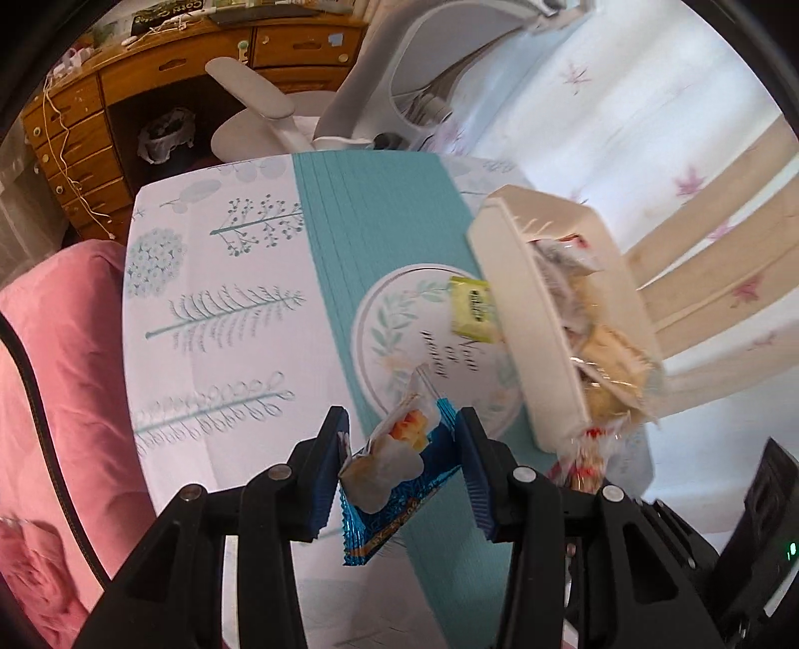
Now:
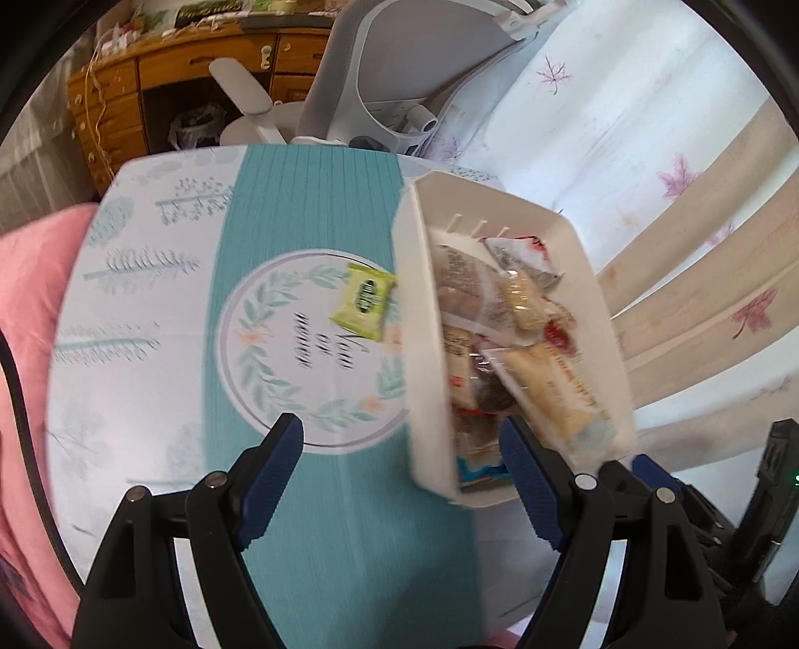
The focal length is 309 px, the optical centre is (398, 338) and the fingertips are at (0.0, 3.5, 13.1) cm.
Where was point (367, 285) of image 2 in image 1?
[473, 295]
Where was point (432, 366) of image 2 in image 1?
[561, 358]
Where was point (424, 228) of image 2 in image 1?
[523, 239]
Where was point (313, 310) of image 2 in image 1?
[434, 326]
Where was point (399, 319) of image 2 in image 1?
[499, 320]
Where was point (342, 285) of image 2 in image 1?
[448, 296]
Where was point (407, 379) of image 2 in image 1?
[518, 369]
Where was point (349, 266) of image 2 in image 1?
[452, 279]
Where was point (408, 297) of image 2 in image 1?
[509, 301]
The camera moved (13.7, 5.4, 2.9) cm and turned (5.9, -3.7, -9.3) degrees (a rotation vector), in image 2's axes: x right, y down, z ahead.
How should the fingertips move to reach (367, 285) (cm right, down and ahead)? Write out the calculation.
In image 1: (473, 295)
Lens distortion: small
Corrected for the turn = (473, 295) rotated by (-5.9, 3.7, 9.3) degrees = (497, 341)
Parallax in x = 497 - 367 = 130 px
Pixels from centre = 497 - 398 = 99 px
Depth = (focal length × move right - pixels from centre × move ahead) / parallax = (309 × 13.7 - 99 × 2.9) / 130 = (4233.3 - 287.1) / 130 = 3946.2 / 130 = 30.4 cm
Right of the camera = (x - centre x) × depth / focal length = (367 - 398) × 30.4 / 309 = -3.0 cm
Down from the camera = (y - centre y) × depth / focal length = (285 - 338) × 30.4 / 309 = -5.2 cm
From the fingertips = (right, down, depth) - fingertips = (-3.0, -5.2, 30.4) - (0.0, 3.5, 13.1) = (-3.0, -8.7, 17.3) cm
Between the fingers? no
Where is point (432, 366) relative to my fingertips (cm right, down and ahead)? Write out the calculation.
In image 1: (561, 358)
Lens distortion: too large to triangulate
Depth ≈ 21.3 cm
Right of the camera = (x - centre x) × depth / focal length = (432 - 398) × 21.3 / 309 = 2.3 cm
Down from the camera = (y - centre y) × depth / focal length = (366 - 338) × 21.3 / 309 = 1.9 cm
From the fingertips = (right, down, depth) - fingertips = (2.3, 1.9, 21.3) - (0.0, 3.5, 13.1) = (2.3, -1.6, 8.2) cm
Between the fingers? no
